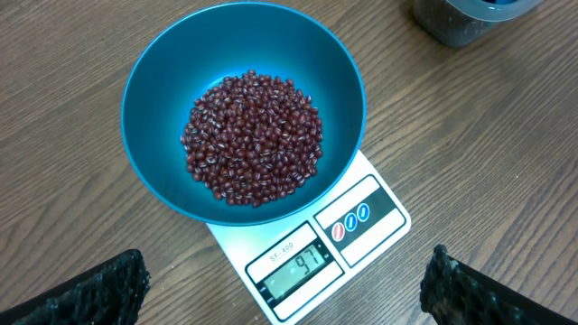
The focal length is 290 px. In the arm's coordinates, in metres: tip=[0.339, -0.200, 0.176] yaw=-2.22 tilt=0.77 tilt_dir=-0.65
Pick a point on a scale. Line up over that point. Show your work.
Scale: pixel (295, 255)
Where the gripper would land: (287, 262)
Gap right in the image ≈ 0.006 m
Gap up in the image ≈ 0.005 m
Image right, in the arm's axes = (cos(yaw), sin(yaw)) = (cos(-2.22), sin(-2.22)) = (-0.605, -0.797)
Image up, in the arm's axes = (-sin(yaw), cos(yaw)) = (0.797, -0.605)
Move = gap right × image right + gap up × image up = 0.006 × (-0.605, -0.797) + 0.005 × (0.797, -0.605) = (0.000, -0.008) m
Target = tip + move = (0.339, -0.200) + (0.000, -0.008) = (0.339, -0.208) m
Length of the move = √(0.000² + (-0.008)²) = 0.008 m
Lined up to begin with (within 0.02 m)? 0.008 < 0.02, so yes
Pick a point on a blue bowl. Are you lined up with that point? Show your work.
Blue bowl: pixel (236, 37)
Where the gripper would land: (287, 262)
Gap right in the image ≈ -0.046 m
Gap up in the image ≈ 0.180 m
Image right, in the arm's axes = (cos(yaw), sin(yaw)) = (cos(-2.22), sin(-2.22)) = (-0.605, -0.797)
Image up, in the arm's axes = (-sin(yaw), cos(yaw)) = (0.797, -0.605)
Move = gap right × image right + gap up × image up = -0.046 × (-0.605, -0.797) + 0.180 × (0.797, -0.605) = (0.171, -0.072) m
Target = tip + move = (0.339, -0.200) + (0.171, -0.072) = (0.510, -0.272) m
Length of the move = √(0.171² + (-0.072)²) = 0.186 m
Lined up (within 0.02 m)? 0.186 ≥ 0.02, so no
